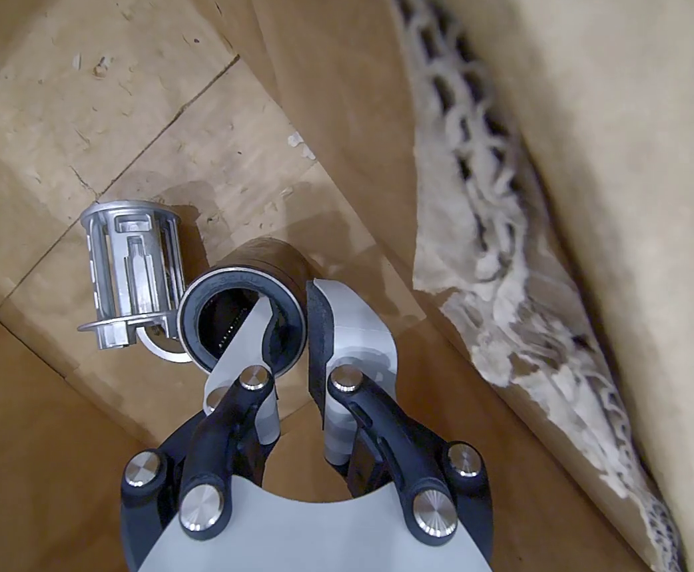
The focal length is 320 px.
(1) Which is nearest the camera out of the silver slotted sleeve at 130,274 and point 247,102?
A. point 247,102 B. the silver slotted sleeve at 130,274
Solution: B.
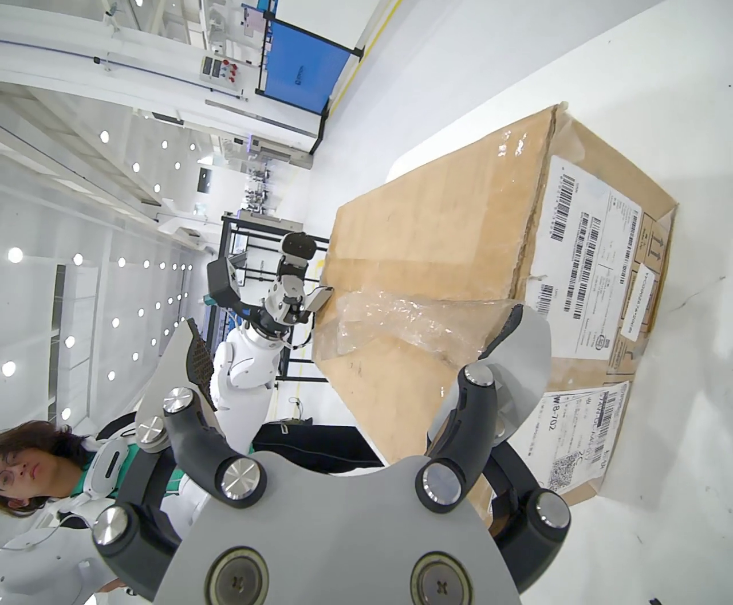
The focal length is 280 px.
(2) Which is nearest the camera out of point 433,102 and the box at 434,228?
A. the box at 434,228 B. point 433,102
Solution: A.
